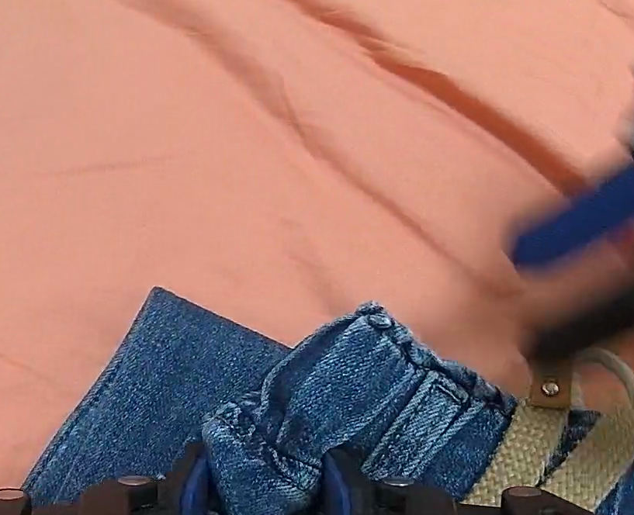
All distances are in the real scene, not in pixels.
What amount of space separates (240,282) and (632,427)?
0.14 metres

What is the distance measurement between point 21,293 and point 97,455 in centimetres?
9.5

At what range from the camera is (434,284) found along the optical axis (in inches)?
8.62

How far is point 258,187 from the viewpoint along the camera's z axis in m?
0.24

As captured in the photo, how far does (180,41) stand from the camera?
0.970ft

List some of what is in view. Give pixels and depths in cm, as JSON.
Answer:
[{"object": "orange bed", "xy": [116, 111], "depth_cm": 26.3}, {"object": "tan webbing belt", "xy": [542, 453], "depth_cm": 14.5}]

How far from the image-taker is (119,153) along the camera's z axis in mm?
247

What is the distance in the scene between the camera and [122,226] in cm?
22.5

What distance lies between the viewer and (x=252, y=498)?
124 mm

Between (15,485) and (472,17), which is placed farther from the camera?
(472,17)

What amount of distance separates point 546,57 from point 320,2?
0.14 meters

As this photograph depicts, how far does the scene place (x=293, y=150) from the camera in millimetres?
254

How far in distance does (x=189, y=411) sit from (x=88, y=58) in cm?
22.2

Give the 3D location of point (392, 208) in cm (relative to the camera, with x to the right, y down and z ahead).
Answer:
(3.1, -2.1, 23.9)

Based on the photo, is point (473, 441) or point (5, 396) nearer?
point (473, 441)

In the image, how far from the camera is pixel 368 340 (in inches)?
5.84

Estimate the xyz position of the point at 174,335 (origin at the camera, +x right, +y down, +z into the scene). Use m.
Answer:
(-0.042, 0.023, 0.166)

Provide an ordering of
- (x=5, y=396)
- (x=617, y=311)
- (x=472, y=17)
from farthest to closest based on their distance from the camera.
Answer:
(x=472, y=17) > (x=5, y=396) > (x=617, y=311)
